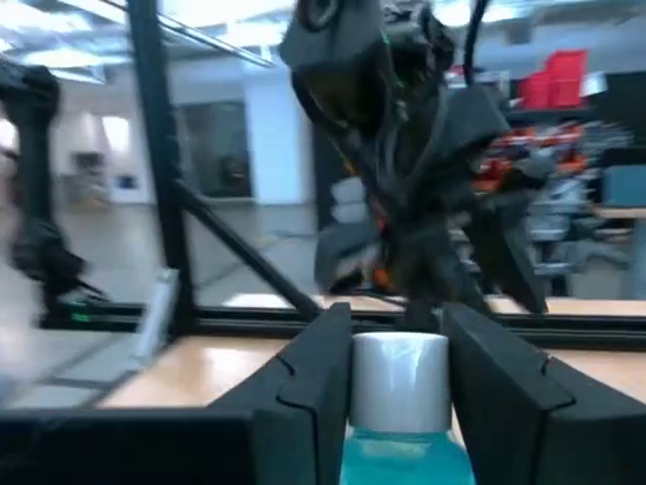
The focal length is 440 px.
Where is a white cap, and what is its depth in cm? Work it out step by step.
Location: (400, 368)
Edges: (400, 333), (400, 433)
Size in the image = 433 - 333 = 100 px
Actual size ≈ 1.9 cm
Depth = focal length * actual size / size in the image = 440 * 1.9 / 100 = 8.4 cm
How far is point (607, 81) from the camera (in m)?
3.802
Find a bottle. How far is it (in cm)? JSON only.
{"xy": [400, 450], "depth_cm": 8.5}
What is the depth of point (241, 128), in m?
4.892
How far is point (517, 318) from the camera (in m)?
0.620
